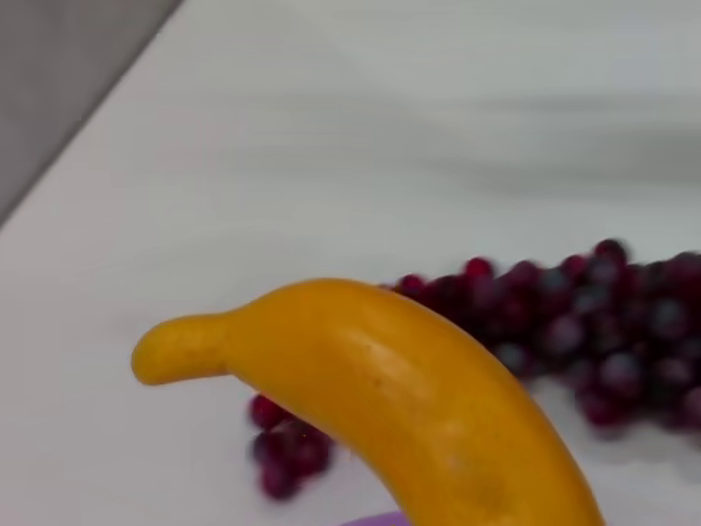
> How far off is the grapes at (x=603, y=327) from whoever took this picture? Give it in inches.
about 16.0 in
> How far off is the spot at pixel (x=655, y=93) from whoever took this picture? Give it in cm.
about 58.0 cm
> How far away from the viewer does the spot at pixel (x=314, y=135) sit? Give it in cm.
about 64.7 cm
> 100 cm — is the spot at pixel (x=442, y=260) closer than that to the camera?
yep
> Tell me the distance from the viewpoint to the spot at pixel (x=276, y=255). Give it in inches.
about 22.3 in
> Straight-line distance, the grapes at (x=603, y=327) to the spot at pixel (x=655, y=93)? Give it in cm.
about 24.0 cm
